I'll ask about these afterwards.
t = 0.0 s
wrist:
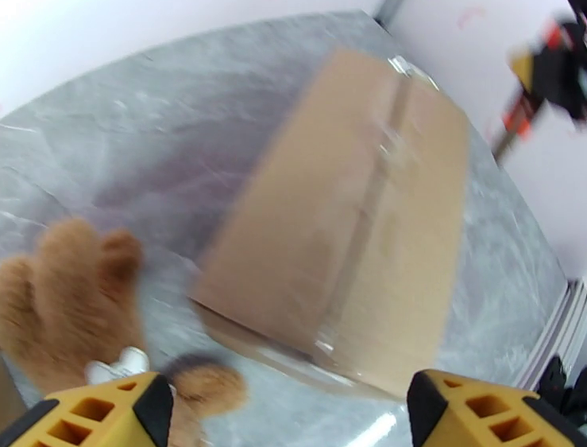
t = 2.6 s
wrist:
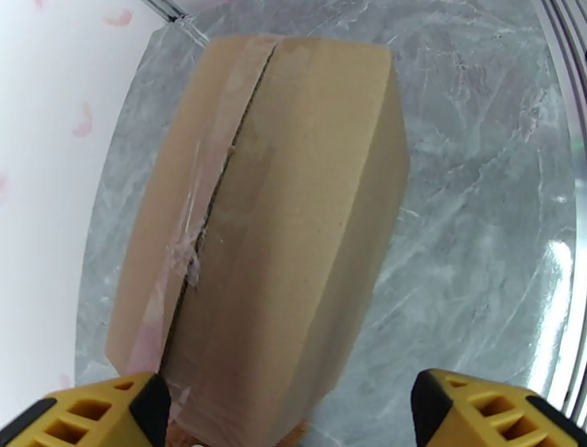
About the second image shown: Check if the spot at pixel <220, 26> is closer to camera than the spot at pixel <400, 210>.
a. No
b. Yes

a. No

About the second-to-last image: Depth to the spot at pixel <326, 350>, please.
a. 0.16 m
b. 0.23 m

a. 0.16 m

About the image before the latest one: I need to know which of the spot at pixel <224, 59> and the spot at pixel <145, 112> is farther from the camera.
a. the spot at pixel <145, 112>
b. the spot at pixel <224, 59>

b. the spot at pixel <224, 59>

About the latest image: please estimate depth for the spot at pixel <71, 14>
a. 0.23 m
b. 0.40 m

b. 0.40 m

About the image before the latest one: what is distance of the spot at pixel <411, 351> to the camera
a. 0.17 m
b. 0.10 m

a. 0.17 m

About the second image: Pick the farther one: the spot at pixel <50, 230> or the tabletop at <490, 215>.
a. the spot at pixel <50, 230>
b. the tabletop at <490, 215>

a. the spot at pixel <50, 230>

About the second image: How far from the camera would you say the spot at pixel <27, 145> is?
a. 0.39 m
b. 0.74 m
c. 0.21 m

a. 0.39 m

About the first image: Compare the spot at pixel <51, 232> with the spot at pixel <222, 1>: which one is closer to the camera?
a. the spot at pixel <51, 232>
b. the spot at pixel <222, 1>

a. the spot at pixel <51, 232>

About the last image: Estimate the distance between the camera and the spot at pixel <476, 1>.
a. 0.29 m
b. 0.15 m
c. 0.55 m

a. 0.29 m

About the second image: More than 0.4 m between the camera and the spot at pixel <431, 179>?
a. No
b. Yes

a. No

